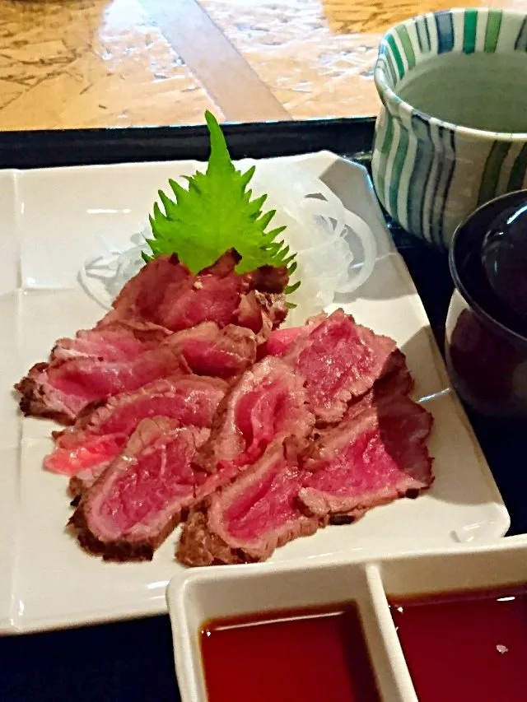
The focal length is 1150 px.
need distance the pink beef slice at pixel column 195, row 295 to the green shiso leaf at pixel column 217, row 217
I need it in cm. -> 3.4 cm
What width must the gripper clear to close on the green shiso leaf at pixel column 217, row 217? I need it in cm. -> 6.5 cm
Sanity check: how long is the pink beef slice at pixel column 195, row 295 really? I need it in cm. -> 6.6 cm
